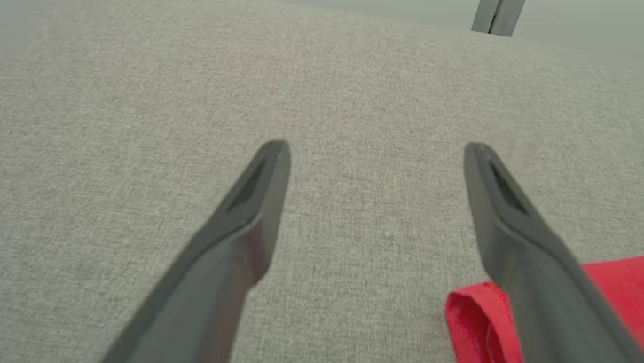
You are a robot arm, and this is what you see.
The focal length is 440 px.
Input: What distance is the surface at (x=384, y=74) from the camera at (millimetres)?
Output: I'd estimate 323 millimetres.
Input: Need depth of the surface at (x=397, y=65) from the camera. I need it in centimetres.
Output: It's 33.6 centimetres away.
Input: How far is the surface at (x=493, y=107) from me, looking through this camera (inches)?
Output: About 11.9 inches.
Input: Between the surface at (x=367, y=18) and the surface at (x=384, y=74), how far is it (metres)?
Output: Approximately 0.123 metres.
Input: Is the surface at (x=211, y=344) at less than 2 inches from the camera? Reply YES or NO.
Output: NO
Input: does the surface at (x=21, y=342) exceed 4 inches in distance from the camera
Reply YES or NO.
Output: YES
